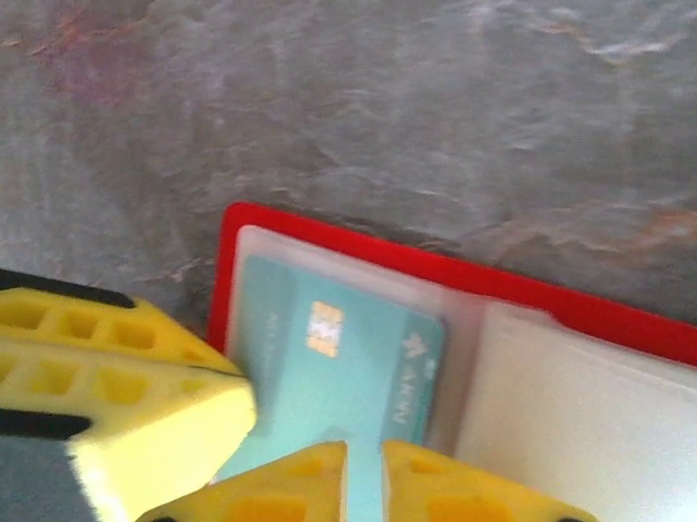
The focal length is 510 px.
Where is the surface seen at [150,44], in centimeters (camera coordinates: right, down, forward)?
(-5.8, -6.4, 15.1)

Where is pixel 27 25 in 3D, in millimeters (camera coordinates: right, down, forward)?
(-119, -88, 192)

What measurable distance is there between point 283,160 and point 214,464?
2.85 inches

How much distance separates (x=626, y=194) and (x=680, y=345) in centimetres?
2.5

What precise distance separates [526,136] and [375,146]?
0.032 metres

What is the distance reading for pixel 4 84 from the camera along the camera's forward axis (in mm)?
208

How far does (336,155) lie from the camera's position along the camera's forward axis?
115 mm

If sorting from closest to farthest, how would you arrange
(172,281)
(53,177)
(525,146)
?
1. (525,146)
2. (172,281)
3. (53,177)

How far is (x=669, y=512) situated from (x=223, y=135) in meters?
0.126

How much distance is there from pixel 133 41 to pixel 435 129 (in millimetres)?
107

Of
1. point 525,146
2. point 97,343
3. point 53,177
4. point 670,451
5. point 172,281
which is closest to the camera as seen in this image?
point 670,451

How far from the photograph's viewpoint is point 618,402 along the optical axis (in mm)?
74

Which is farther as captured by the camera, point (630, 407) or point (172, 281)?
point (172, 281)

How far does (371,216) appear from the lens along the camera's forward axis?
11.1 centimetres

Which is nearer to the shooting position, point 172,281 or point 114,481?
point 114,481

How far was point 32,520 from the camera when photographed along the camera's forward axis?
3.60 inches

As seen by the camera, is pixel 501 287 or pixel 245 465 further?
pixel 245 465

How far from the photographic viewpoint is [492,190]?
0.312 ft

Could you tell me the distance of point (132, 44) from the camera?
6.16 inches

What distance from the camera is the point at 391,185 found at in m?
0.108

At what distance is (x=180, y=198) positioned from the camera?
14.9 cm

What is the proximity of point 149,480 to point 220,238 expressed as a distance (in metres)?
0.062

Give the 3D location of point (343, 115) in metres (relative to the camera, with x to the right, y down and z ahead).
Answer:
(-0.001, -0.032, 0.114)
